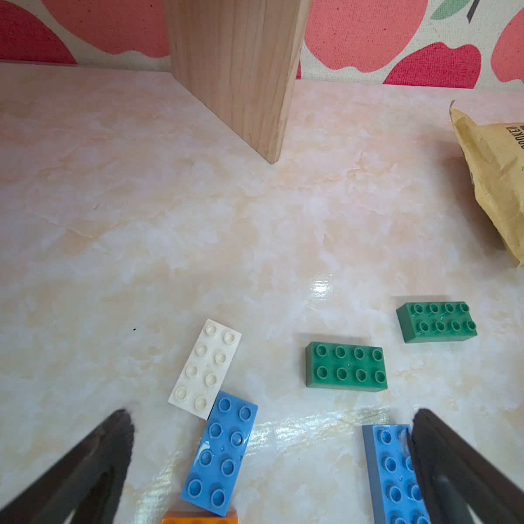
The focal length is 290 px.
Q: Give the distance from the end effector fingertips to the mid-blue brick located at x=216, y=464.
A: Straight-line range from the fingertips to the mid-blue brick located at x=216, y=464: 0.136m.
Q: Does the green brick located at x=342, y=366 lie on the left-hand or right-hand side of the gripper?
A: Aligning the TCP with the green brick located at x=342, y=366 requires a shift to the right.
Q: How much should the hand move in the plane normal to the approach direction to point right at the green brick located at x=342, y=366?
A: To line the gripper up with the green brick located at x=342, y=366 in its own frame, it should move 0.056m right and 0.097m down.
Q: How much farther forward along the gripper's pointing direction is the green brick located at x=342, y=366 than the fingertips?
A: Along the gripper's pointing direction, the green brick located at x=342, y=366 lies ahead of the fingertips by 0.115m.
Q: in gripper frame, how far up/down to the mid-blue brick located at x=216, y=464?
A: The up/down move of the end effector in its own frame that lines it up with the mid-blue brick located at x=216, y=464 is 0.119m down.
